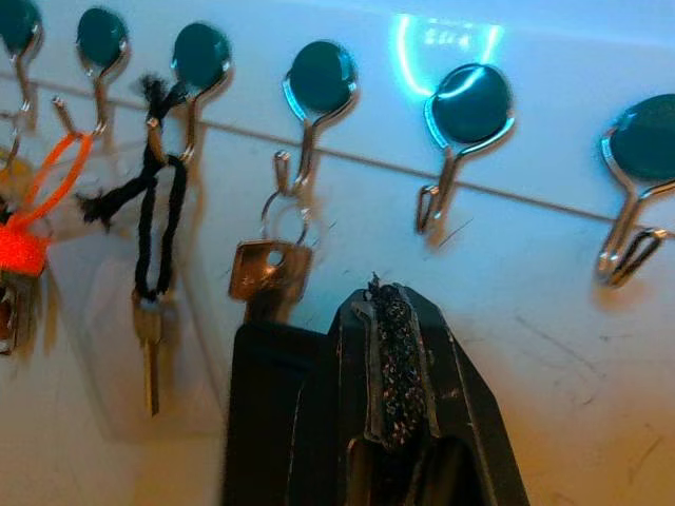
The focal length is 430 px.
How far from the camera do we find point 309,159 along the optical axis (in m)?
0.121

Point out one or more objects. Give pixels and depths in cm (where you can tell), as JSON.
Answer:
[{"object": "black cord", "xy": [159, 211]}, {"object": "silver key", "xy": [269, 276], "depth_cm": 12.4}]

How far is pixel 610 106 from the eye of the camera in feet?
0.312

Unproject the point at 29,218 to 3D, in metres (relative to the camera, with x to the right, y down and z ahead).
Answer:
(-0.106, -0.010, 0.147)

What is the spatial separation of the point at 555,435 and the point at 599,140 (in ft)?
0.243

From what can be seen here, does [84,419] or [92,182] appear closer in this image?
[92,182]

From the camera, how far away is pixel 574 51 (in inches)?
3.79

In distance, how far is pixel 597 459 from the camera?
0.351 ft

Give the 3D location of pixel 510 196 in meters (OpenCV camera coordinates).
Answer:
(0.042, -0.013, 0.104)

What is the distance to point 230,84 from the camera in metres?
0.126

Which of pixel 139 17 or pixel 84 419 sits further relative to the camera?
pixel 84 419

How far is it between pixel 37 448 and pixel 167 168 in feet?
0.516

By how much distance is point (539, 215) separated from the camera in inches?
4.05

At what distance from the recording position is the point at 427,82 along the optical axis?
0.353 feet

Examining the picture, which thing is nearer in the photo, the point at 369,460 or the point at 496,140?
the point at 369,460

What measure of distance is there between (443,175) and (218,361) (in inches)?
3.76

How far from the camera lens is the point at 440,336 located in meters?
0.083

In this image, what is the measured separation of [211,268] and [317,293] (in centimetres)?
3.8
